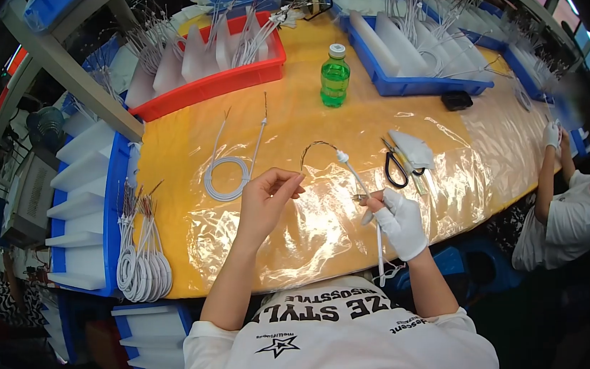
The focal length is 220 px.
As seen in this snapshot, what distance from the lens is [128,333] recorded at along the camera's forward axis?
1.749 ft

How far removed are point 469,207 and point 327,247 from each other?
34.4 centimetres

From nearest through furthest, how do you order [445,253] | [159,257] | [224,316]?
1. [224,316]
2. [159,257]
3. [445,253]

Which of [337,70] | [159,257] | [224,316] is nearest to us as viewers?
[224,316]

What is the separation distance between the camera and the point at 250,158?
45.0 cm

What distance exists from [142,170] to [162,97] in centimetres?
19.0

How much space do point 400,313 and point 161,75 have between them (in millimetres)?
677

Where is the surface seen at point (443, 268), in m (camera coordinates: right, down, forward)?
(0.506, 0.281, 0.587)

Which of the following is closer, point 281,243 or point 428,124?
point 281,243

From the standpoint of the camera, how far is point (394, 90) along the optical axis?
1.509 ft

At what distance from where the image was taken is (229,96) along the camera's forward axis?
50.5 cm

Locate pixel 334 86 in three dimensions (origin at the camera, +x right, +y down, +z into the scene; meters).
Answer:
(0.083, -0.205, 0.429)

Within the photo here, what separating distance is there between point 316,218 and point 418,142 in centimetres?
28.7

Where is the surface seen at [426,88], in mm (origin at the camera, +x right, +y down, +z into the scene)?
(335, -244, 451)

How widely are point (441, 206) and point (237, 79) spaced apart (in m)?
0.55

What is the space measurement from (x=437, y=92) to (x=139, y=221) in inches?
31.81

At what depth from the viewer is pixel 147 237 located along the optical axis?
364mm

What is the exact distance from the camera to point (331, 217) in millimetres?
407

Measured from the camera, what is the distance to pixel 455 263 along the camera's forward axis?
0.59 m

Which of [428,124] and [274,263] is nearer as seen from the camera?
[274,263]

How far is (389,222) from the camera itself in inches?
10.69

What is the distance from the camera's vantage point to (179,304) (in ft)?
1.74
